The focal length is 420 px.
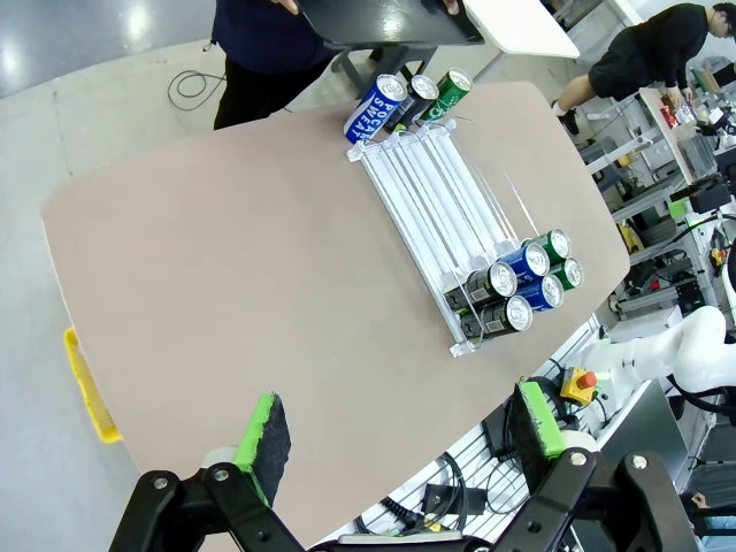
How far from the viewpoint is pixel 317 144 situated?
2.131ft

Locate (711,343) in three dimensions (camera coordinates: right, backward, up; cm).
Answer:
(75.9, -69.0, -13.7)

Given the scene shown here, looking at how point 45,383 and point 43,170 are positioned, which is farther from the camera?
point 43,170

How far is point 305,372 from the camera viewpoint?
1.799ft

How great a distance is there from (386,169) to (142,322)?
0.452 metres

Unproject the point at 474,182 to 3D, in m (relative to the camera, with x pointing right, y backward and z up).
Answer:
(0.206, -0.774, 0.192)

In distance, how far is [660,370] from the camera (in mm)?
811

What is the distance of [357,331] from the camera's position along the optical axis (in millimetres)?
597

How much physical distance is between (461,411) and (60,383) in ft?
4.027

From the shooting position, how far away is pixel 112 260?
47.1cm

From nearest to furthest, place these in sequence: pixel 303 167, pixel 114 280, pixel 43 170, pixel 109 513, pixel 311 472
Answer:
pixel 114 280 → pixel 311 472 → pixel 303 167 → pixel 109 513 → pixel 43 170

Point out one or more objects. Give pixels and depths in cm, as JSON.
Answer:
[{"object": "table", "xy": [230, 288], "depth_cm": 53.4}]

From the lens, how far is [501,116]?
895 mm

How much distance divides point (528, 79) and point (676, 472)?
2714 mm

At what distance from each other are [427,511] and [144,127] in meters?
1.598

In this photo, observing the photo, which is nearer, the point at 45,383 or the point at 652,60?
the point at 45,383

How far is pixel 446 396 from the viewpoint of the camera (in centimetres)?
63.3

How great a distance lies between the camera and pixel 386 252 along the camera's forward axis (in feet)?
2.140
